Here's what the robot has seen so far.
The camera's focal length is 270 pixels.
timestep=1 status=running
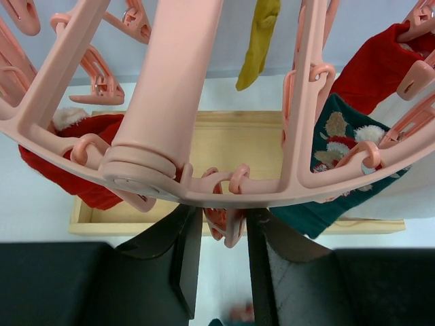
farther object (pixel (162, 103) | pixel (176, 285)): pixel (162, 103)
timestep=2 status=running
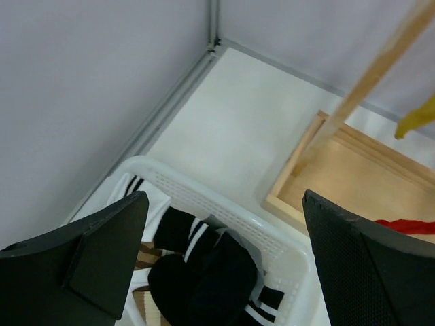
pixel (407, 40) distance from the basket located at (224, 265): 371 mm
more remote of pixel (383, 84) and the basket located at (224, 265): pixel (383, 84)
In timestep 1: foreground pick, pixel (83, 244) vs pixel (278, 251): pixel (83, 244)
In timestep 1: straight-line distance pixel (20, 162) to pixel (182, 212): 580 mm
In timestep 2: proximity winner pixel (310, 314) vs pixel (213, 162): pixel (310, 314)
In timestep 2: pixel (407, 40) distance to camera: 236 mm
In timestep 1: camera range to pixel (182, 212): 109 mm
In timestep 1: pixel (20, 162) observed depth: 535 mm
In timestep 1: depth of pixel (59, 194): 511 mm
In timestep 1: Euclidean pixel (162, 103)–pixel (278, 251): 71 mm
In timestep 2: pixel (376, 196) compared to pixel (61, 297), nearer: pixel (61, 297)
